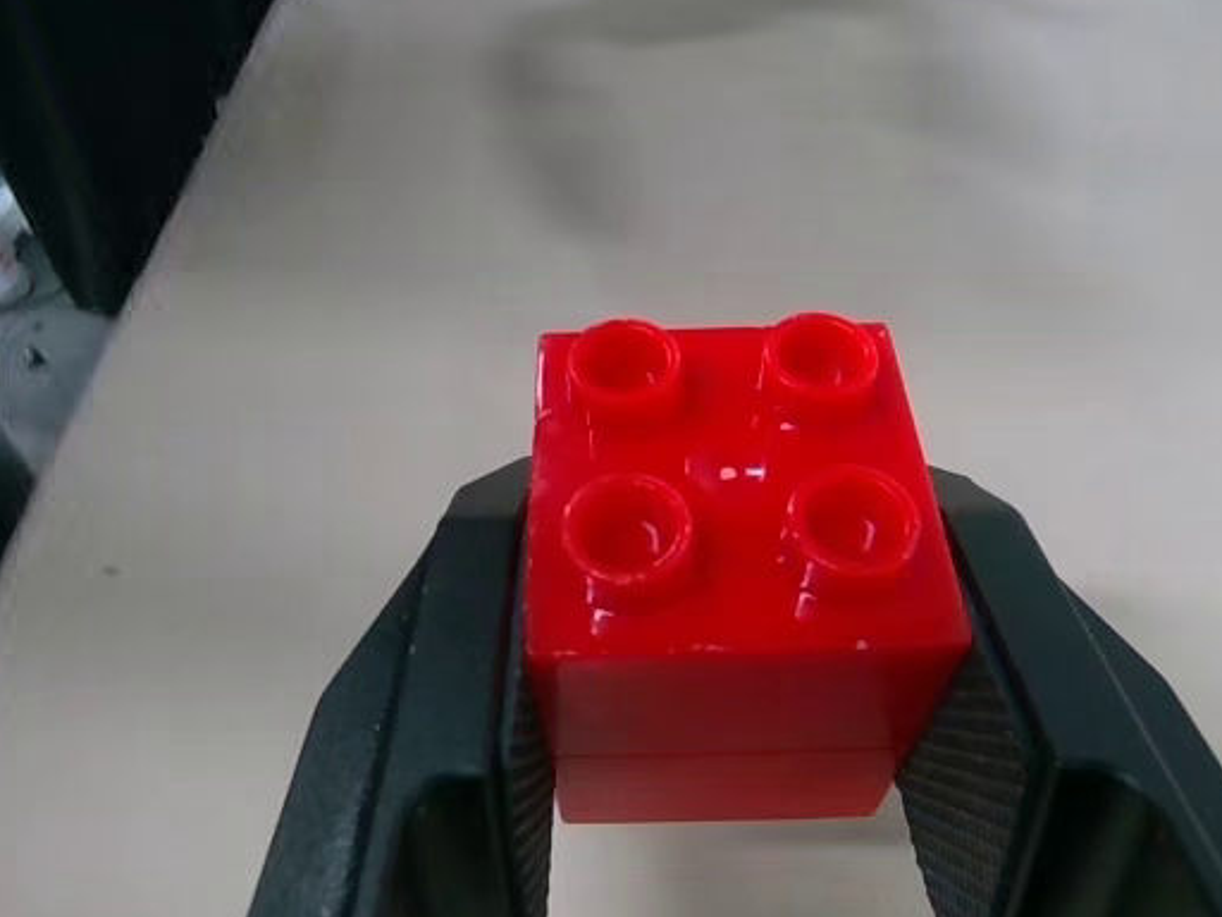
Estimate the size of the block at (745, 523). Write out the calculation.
True span ≈ 3.5 cm
Edges: (745, 328), (745, 755)
Span in the image = 755 - 328 = 427 px
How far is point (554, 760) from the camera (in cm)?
7.5
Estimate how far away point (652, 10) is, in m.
0.237
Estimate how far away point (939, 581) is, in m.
0.068
